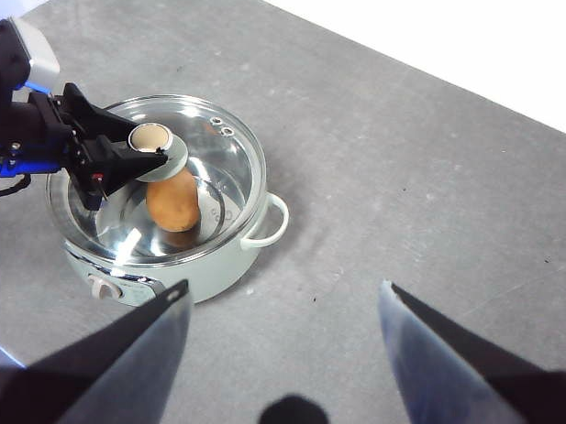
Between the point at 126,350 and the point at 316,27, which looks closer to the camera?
the point at 126,350

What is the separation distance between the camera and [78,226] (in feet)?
1.449

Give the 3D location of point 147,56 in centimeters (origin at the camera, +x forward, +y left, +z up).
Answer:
(77.5, 25.3, 29.1)

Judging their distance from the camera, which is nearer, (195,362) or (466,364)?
(466,364)

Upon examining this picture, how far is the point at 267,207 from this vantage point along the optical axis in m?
0.479

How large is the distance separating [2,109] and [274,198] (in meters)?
0.269

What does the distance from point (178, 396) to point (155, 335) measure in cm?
42.4

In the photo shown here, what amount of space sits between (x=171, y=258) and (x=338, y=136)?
1.285 ft

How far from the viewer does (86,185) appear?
39.5 centimetres

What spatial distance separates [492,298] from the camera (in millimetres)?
562

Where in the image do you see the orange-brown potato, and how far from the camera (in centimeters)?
[175,202], 48.8 centimeters

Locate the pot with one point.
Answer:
[226, 266]

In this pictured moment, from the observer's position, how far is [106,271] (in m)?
0.425

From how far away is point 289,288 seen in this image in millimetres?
552

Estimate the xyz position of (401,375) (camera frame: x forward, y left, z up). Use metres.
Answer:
(0.112, -0.032, -0.044)

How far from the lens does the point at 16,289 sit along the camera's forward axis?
52.4 centimetres

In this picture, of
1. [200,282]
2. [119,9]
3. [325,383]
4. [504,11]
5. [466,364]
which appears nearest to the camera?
[466,364]

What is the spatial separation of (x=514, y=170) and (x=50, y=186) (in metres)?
0.676

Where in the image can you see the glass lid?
[231,156]

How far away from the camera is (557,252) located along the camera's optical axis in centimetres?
60.8
